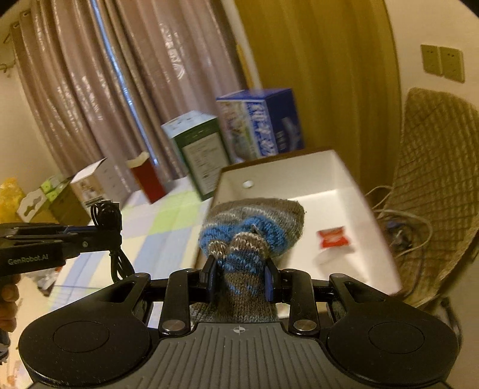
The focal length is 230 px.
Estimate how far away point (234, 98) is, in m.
0.572
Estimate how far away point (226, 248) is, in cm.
13.1
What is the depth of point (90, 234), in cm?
17.2
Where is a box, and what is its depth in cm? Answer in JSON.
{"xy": [195, 133], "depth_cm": 52.6}
